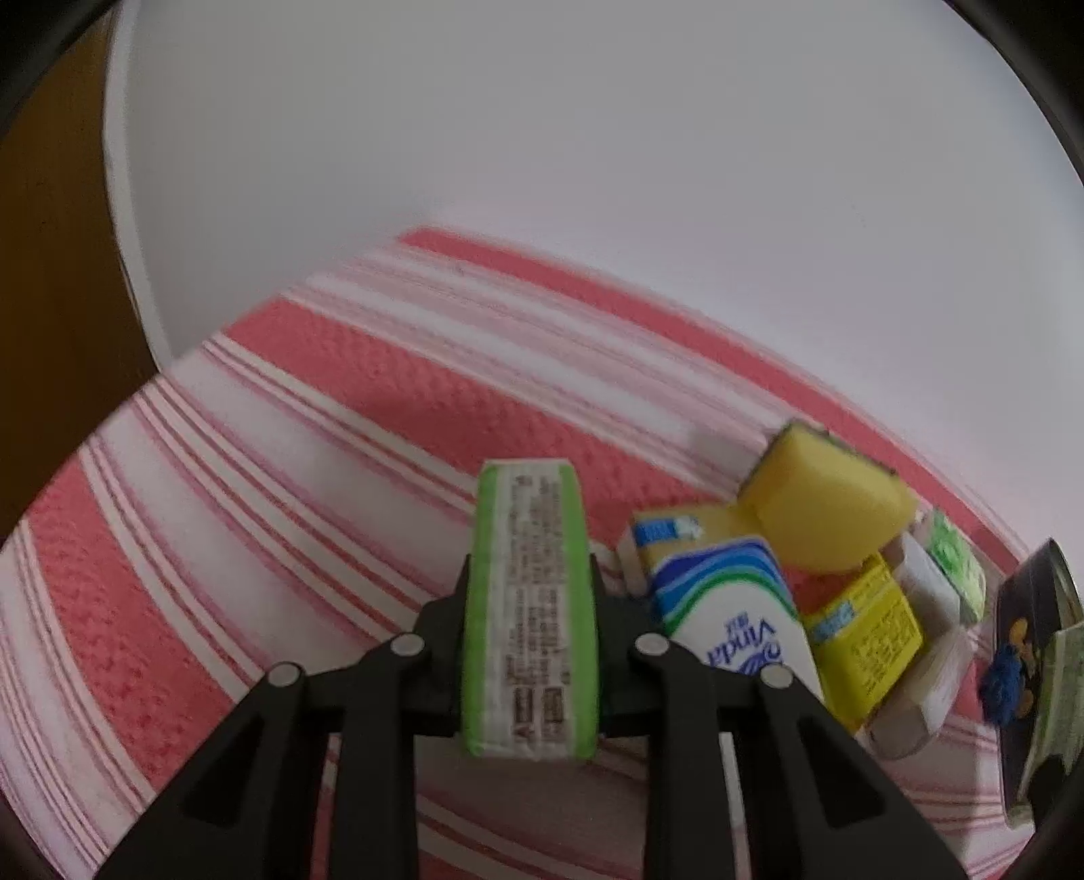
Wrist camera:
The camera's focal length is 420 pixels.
less depth (the red-and-white striped cloth at pixel <285, 420> vs the yellow sponge at pixel <827, 501>): The yellow sponge
the small green-edged tissue pack at pixel <530, 610> width: 2.7cm
less depth (the white-and-blue tissue pack at pixel <739, 623> vs the small green-edged tissue pack at pixel <530, 610>): The small green-edged tissue pack
